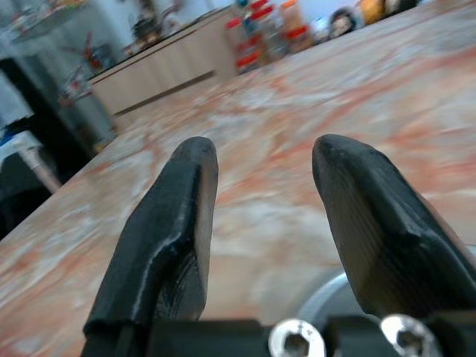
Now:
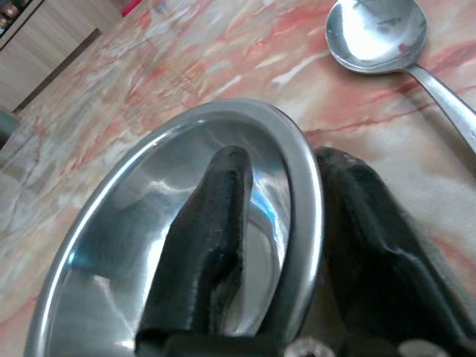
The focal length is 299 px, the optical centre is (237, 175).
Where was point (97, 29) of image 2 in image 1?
[211, 71]
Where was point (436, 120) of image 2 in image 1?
out of view
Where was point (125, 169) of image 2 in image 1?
hidden
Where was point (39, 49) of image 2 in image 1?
[159, 73]
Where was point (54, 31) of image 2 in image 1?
[177, 63]
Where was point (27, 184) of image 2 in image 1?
[139, 196]
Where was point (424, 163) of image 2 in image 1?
out of view
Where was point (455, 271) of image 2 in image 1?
out of view
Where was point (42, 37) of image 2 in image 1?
[165, 64]
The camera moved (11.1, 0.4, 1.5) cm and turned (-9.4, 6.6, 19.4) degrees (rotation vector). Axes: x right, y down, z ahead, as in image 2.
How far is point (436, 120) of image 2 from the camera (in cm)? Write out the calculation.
Match in image 1: out of view, so can't triangulate
Depth ≈ 10.8 cm
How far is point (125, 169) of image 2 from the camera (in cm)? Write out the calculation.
Match in image 1: hidden, so can't triangulate
Depth ≈ 15.2 cm
